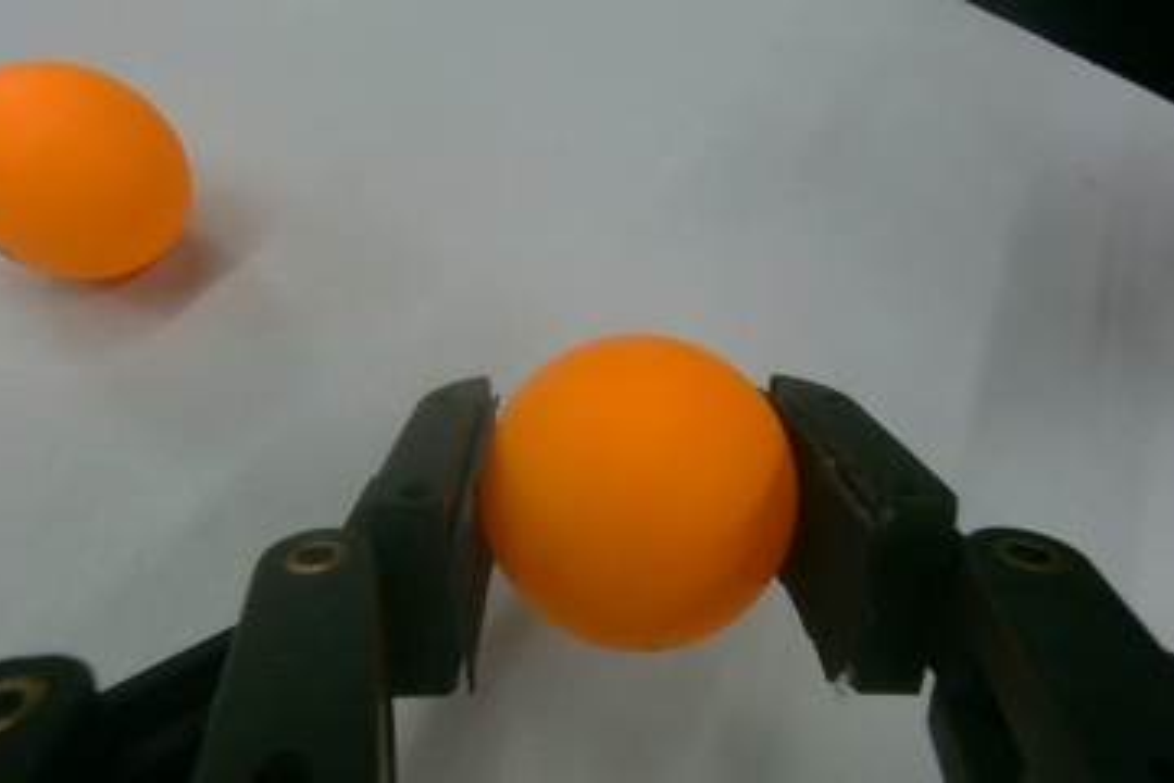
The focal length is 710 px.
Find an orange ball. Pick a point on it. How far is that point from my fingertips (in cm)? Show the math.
Where the fingertips would meet: pixel (621, 439), depth ≈ 11.4 cm
Orange ball: pixel (63, 171), depth ≈ 12.3 cm
Ahead = object depth - fingertip depth = 12.3 - 11.4 = 0.9 cm
Right of the fingertips ≈ -9.7 cm
Down from the fingertips ≈ -4.6 cm
Straight-line distance = sqrt(ahead^2 + right^2 + down^2) = sqrt(0.9^2 + (-9.7)^2 + (-4.6)^2) = 10.8 cm
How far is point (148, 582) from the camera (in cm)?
12.0
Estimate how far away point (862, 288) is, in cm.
19.2
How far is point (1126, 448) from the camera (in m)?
0.181
